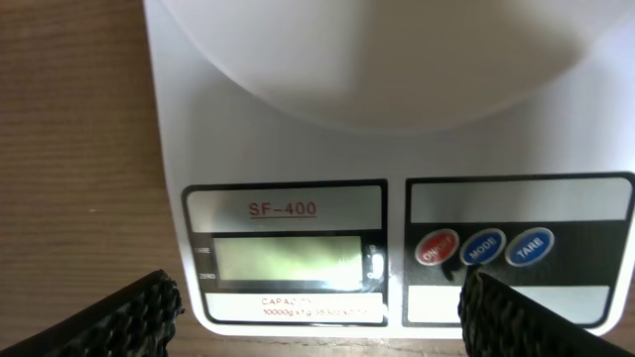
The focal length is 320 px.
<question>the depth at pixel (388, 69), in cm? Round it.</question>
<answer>8</answer>
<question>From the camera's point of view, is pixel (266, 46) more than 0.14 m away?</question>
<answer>nope</answer>
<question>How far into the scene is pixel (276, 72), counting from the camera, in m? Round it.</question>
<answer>0.09</answer>
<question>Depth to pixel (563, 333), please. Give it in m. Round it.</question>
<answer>0.06</answer>
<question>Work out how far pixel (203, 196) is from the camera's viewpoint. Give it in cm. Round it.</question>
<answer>11</answer>
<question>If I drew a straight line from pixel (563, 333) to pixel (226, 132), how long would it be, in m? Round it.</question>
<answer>0.10</answer>
